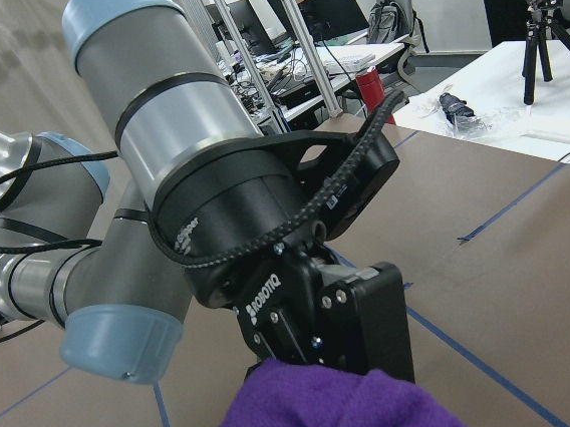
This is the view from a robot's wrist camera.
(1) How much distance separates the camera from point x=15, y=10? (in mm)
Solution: 1413 mm
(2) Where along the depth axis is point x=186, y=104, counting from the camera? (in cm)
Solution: 26.2 cm
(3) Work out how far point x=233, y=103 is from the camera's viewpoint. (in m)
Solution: 0.280 m
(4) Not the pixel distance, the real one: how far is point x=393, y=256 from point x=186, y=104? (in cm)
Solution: 62.3 cm
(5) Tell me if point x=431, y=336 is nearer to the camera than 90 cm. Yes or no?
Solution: yes
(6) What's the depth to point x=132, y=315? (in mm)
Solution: 330 mm
